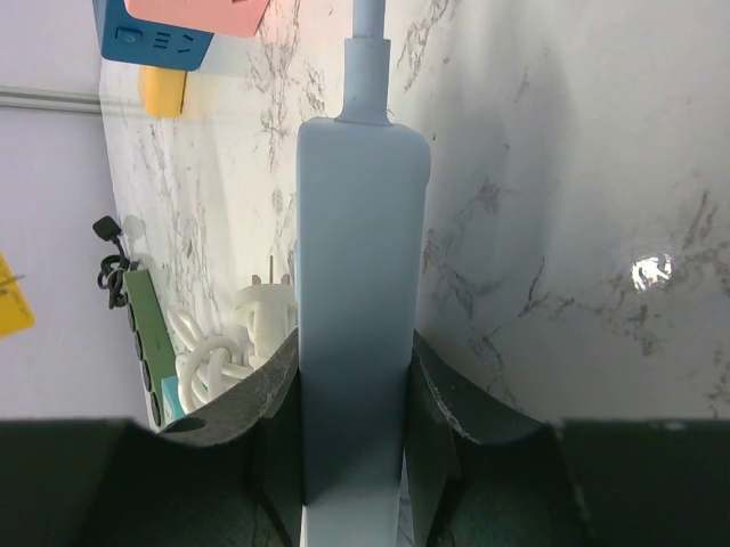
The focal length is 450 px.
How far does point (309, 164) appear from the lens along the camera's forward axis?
0.288 feet

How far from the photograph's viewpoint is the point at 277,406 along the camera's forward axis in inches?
3.27

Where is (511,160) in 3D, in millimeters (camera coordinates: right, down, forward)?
(37, -29, 111)

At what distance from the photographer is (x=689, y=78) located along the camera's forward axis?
7.9cm

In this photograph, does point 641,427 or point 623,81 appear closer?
point 641,427

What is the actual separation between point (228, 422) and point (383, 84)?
0.072 metres

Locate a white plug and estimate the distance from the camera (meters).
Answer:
(273, 307), 0.188 meters

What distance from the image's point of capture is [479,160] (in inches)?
4.70

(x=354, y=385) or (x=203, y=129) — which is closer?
(x=354, y=385)

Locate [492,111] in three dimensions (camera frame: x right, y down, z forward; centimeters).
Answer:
(3.3, -4.2, 11.4)

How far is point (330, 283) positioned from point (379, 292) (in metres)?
0.011

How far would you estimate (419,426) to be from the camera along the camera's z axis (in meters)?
0.079

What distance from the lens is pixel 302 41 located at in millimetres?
188

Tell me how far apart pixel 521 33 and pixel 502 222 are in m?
0.045

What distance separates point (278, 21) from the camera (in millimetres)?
205

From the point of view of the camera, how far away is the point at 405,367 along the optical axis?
0.350 ft

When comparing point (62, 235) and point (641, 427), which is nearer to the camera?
point (641, 427)

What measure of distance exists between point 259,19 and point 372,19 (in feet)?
0.508
